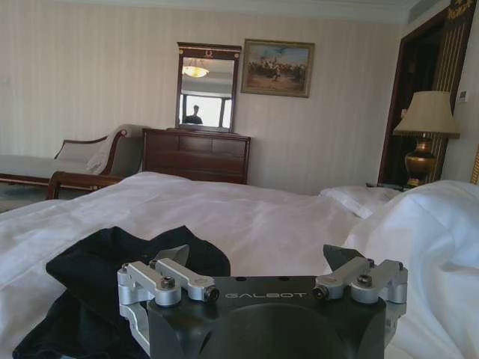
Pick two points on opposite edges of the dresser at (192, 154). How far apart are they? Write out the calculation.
Real size ≈ 110.0 cm
Opposite edges: (143, 151), (248, 159)
Size in pixels = sqrt((248 - 143)^2 + (159 - 151)^2) = 105 px
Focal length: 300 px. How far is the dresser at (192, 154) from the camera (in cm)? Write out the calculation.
Depth = focal length * real size / size in pixels = 300 * 110.0 / 105 = 314.3 cm
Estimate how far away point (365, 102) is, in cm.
334.8
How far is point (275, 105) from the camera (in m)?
3.418
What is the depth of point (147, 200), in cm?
104.4
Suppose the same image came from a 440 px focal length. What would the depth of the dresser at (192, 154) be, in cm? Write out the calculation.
Depth = focal length * real size / size in pixels = 440 * 110.0 / 105 = 461.0 cm
